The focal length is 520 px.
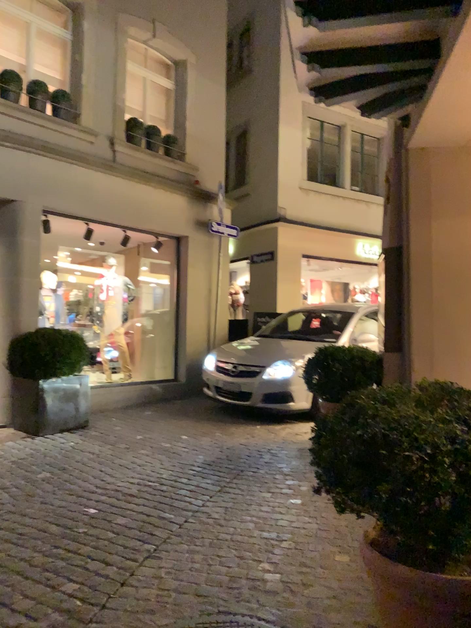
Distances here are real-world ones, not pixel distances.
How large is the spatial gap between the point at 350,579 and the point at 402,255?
294cm

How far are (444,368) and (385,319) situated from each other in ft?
2.13

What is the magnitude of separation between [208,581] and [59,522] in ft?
3.84

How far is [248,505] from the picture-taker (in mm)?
3523

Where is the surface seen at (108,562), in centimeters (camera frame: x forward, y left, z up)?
(271, 66, -133)

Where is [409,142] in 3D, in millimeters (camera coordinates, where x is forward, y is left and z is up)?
(4527, -1525, 1435)

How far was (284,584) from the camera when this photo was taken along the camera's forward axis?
2.50 meters

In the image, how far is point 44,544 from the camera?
9.53ft

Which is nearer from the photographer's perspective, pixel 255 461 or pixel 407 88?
pixel 407 88

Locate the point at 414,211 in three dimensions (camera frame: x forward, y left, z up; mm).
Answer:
(4703, -1628, 870)

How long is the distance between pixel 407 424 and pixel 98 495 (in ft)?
8.80

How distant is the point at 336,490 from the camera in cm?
191

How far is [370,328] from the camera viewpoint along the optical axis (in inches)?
194

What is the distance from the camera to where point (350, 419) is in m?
2.08

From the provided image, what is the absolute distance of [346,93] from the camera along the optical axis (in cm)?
389

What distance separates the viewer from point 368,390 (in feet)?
6.46

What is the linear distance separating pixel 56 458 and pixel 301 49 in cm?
381

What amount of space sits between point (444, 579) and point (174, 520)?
6.48 ft

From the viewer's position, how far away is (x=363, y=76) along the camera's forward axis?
3.55 metres
